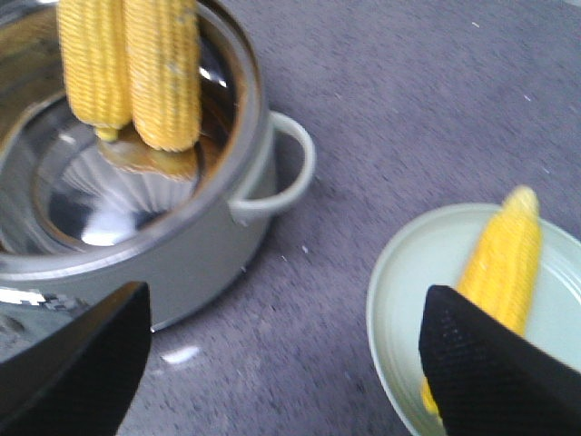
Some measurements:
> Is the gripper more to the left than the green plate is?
yep
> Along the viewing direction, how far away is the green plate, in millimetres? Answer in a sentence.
The camera depth at the green plate is 365 millimetres.
